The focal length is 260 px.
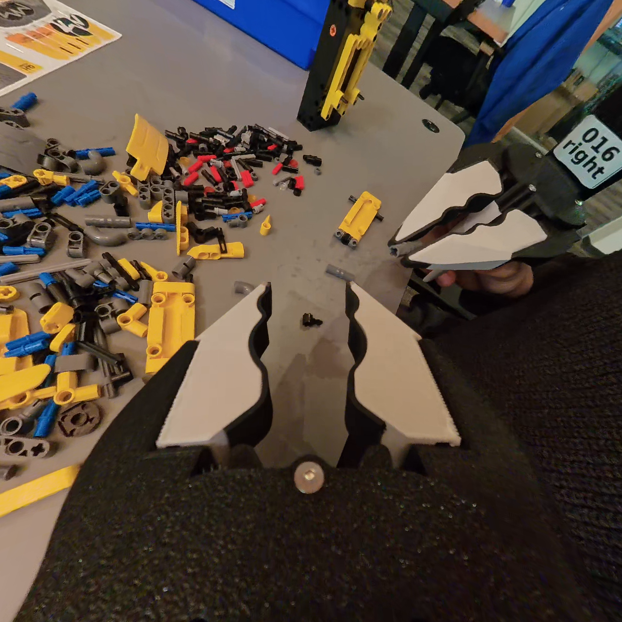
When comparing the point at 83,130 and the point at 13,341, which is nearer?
the point at 13,341

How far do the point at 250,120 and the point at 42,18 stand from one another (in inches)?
7.68

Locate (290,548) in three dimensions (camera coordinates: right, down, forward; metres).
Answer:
(-0.003, 0.039, 0.043)

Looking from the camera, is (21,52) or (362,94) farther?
(362,94)

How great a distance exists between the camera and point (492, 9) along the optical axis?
1.219 m

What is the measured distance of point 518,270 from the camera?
0.217 m

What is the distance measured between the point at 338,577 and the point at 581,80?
560.8cm

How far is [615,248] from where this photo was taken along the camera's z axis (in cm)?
211.4

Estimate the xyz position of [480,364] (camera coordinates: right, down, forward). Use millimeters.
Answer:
(135, 42, 208)

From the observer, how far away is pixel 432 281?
0.389 m

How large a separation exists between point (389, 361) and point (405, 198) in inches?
11.36

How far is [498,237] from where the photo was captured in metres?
0.151

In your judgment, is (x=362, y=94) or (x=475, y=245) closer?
(x=475, y=245)

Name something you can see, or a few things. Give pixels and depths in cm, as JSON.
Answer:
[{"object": "axle", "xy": [400, 249], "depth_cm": 13.4}, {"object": "short grey connector", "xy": [340, 270], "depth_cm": 21.8}, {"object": "black-and-yellow assembly", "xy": [340, 63], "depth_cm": 25.5}, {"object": "small black pin", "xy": [311, 319], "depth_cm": 19.0}, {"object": "grey table", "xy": [209, 77], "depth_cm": 28.7}]

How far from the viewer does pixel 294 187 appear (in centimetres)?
25.2

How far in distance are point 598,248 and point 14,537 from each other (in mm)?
3334

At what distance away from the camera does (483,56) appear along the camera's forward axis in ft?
4.327

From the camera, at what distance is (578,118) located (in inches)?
125.16
